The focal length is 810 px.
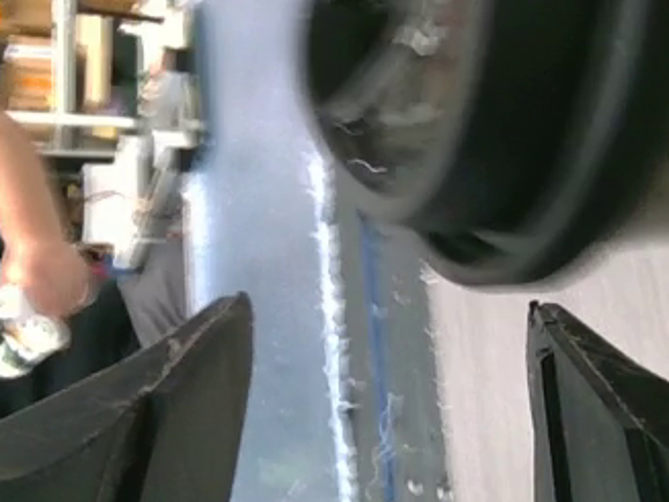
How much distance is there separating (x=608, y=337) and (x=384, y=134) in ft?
0.465

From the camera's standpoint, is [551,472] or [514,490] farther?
[514,490]

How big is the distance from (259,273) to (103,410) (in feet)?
1.661

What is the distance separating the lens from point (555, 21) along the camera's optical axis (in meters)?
0.083

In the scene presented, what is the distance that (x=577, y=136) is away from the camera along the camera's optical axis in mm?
87

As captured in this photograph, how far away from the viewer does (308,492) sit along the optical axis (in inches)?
19.35

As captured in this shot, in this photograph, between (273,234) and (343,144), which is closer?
(343,144)

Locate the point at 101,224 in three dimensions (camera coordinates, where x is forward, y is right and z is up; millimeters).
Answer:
(1109, -311, 37)

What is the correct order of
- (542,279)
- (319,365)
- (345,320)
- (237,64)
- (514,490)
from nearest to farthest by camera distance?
(542,279)
(514,490)
(345,320)
(319,365)
(237,64)

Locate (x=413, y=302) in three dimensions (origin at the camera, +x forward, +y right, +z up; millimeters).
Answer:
(362, 36, -23)

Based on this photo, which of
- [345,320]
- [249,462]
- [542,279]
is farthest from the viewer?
[249,462]

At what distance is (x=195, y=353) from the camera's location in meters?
0.114

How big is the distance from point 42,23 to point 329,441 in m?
3.861

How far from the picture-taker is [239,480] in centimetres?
65.5

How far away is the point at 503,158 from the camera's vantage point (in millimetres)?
91

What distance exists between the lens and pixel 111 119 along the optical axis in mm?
3946

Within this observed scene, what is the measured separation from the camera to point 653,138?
0.084 m

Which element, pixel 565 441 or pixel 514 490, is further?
pixel 514 490

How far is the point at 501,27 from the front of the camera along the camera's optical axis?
83 mm

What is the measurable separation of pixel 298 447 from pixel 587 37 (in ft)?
1.484

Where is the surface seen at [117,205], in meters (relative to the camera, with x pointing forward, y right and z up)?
(1.111, -0.291, 0.062)

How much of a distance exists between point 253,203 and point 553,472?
20.22 inches
